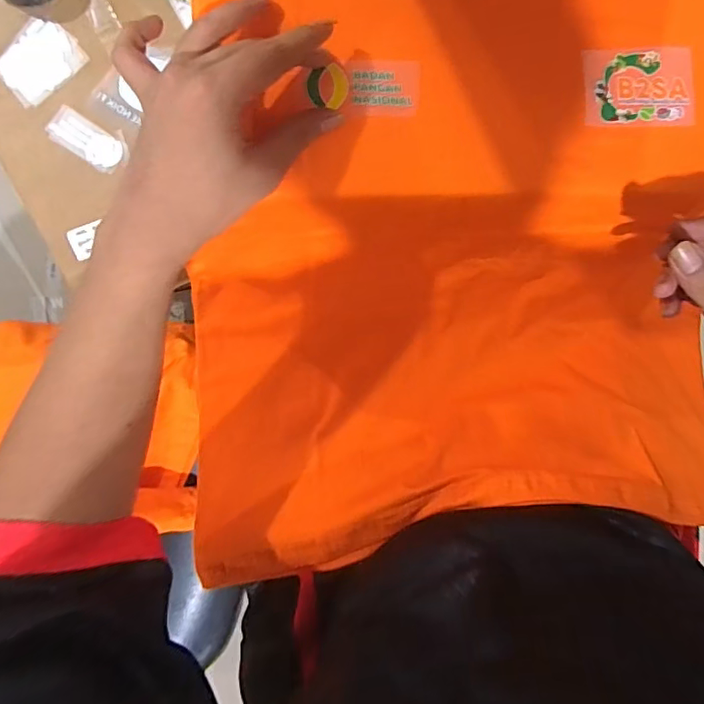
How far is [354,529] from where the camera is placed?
437 mm

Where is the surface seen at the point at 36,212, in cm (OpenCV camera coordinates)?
(-34.3, -15.8, 59.2)

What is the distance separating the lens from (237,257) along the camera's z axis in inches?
16.50

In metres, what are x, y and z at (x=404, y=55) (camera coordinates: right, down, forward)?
(0.035, -0.193, 0.311)

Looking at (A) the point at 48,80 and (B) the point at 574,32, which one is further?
(A) the point at 48,80

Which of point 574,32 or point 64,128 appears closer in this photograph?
point 574,32

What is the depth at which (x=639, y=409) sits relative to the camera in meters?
0.47

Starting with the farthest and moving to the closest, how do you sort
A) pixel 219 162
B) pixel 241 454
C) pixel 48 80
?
pixel 48 80, pixel 241 454, pixel 219 162

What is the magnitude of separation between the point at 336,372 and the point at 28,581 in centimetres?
24.6

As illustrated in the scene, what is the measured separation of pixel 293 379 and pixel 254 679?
0.22m

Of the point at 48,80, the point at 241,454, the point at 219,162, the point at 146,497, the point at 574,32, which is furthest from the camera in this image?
the point at 146,497

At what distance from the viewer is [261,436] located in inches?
18.68

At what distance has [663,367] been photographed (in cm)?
48.3

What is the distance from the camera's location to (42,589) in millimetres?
320

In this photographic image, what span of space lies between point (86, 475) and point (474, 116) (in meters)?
0.31

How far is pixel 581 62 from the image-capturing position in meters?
0.31

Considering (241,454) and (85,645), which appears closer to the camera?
(85,645)

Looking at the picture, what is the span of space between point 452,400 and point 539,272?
137mm

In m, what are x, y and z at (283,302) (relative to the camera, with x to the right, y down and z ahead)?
(-0.057, -0.047, 0.466)

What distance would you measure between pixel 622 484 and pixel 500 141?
0.29m

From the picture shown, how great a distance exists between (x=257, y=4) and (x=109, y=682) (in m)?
0.38

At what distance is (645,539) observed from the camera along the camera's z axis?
39.2 centimetres

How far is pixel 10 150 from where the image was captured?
56.5cm
